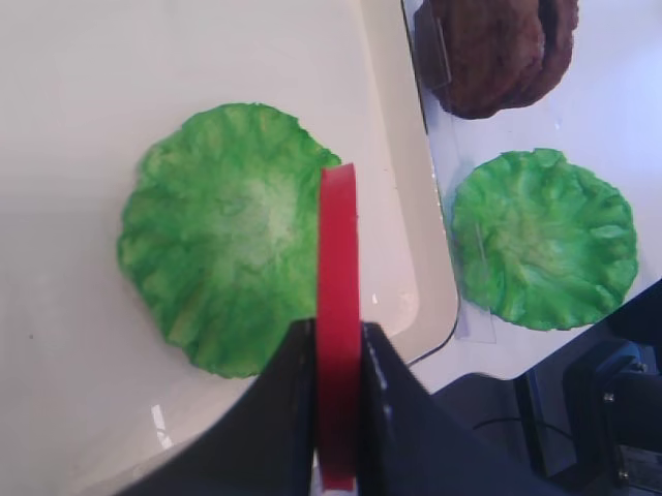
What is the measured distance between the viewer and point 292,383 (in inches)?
3.43

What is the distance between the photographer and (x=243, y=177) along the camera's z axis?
233mm

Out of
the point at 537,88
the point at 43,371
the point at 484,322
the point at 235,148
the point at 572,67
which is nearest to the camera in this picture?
the point at 43,371

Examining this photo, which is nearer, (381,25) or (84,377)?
(84,377)

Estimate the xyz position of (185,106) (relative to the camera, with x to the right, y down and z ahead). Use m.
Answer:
(-0.069, -0.055, 0.238)

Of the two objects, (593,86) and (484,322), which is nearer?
(484,322)

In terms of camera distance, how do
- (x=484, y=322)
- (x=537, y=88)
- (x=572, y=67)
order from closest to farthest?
1. (x=537, y=88)
2. (x=484, y=322)
3. (x=572, y=67)

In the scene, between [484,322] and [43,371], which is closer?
[43,371]

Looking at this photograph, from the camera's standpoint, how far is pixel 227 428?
7.4 cm

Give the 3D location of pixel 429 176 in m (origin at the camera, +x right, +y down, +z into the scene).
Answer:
(0.059, -0.030, 0.306)

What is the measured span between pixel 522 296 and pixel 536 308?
0.011 meters

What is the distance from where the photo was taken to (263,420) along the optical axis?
7.6 cm

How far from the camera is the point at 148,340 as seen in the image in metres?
0.220

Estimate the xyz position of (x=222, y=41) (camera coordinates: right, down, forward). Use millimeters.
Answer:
(-54, -90, 251)

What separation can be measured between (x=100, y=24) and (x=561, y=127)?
1.248ft

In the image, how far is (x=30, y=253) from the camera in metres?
0.197

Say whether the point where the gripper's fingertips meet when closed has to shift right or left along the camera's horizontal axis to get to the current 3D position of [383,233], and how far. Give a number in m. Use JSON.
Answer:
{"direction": "right", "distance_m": 0.030}

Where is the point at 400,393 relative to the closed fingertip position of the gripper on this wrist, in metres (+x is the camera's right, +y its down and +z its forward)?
(0.010, 0.000, -0.036)

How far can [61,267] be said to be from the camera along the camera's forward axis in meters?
0.203

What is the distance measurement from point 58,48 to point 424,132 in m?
0.192

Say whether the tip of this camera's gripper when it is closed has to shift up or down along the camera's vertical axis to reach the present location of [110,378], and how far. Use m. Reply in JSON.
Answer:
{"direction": "down", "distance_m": 0.035}

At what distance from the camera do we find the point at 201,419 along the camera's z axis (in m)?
0.230

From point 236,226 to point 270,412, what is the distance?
0.513 feet

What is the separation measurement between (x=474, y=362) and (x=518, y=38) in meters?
0.214

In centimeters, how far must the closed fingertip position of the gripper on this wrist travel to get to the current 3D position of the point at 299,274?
12.7

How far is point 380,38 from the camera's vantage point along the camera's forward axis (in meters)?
0.306

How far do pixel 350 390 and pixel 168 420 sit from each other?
0.156 metres
